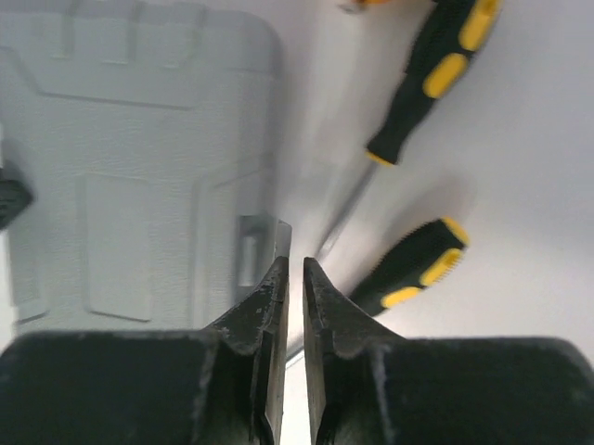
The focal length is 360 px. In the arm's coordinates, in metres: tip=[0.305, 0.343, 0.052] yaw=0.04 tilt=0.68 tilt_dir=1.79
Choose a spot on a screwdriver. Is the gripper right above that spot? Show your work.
Screwdriver: pixel (421, 259)
Where the gripper would land: (306, 235)
Gap right in the image ~ 0.056 m
Gap up in the image ~ -0.004 m
Image right, in the arm's axes = (cos(yaw), sin(yaw)) = (cos(0.04), sin(0.04)) = (0.999, 0.040)
Image up, in the arm's axes = (-sin(yaw), cos(yaw)) = (-0.040, 0.999)
Move = gap right * image right + gap up * image up = 0.056 * (0.999, 0.040) + (-0.004) * (-0.040, 0.999) = (0.056, -0.002) m
Target = tip + move = (0.305, 0.343) + (0.056, -0.002) = (0.361, 0.341) m
Length of the move = sqrt(0.056**2 + (-0.002)**2) = 0.056 m
Lined up (within 0.02 m)? 0.056 >= 0.02, so no
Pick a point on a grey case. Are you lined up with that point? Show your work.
Grey case: pixel (136, 104)
Where the gripper would land: (306, 235)
Gap right in the image ~ -0.063 m
Gap up in the image ~ 0.063 m
Image right, in the arm's axes = (cos(yaw), sin(yaw)) = (cos(0.04), sin(0.04)) = (0.999, 0.040)
Image up, in the arm's axes = (-sin(yaw), cos(yaw)) = (-0.040, 0.999)
Move = gap right * image right + gap up * image up = -0.063 * (0.999, 0.040) + 0.063 * (-0.040, 0.999) = (-0.065, 0.060) m
Target = tip + move = (0.305, 0.343) + (-0.065, 0.060) = (0.240, 0.403) m
Length of the move = sqrt((-0.065)**2 + 0.060**2) = 0.088 m
Lined up (within 0.02 m)? 0.088 >= 0.02, so no
